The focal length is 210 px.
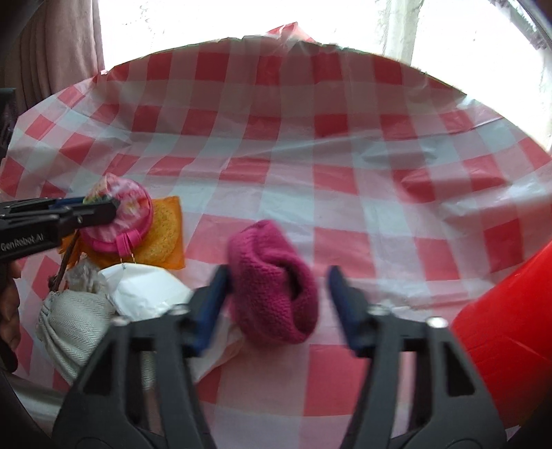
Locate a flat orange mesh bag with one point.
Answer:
(168,235)

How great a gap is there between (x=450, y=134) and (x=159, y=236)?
1.271 ft

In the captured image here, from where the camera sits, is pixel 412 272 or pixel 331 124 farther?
pixel 331 124

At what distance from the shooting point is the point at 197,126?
1.025 ft

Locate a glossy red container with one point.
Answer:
(510, 310)

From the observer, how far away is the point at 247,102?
310 millimetres

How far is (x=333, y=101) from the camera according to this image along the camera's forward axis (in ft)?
0.938

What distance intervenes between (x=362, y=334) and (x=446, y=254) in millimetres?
180

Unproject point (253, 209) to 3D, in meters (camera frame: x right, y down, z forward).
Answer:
(-0.025, -0.005, 0.208)

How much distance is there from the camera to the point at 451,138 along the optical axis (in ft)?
0.723

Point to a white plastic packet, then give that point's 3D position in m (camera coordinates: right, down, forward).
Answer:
(144, 290), at (-0.077, 0.043, 0.098)

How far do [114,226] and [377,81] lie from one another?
38.4 cm

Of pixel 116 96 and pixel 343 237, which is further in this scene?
pixel 116 96

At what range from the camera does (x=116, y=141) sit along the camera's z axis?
278mm

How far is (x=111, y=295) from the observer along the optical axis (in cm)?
9.0

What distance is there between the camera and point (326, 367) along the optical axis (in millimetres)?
110

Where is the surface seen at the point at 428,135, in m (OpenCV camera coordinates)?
(0.224, -0.120, 0.245)

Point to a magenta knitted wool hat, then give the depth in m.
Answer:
(274, 283), 0.084 m

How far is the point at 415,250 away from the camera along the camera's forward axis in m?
0.177

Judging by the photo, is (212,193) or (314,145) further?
(314,145)

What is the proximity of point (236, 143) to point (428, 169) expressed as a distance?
10.86 inches
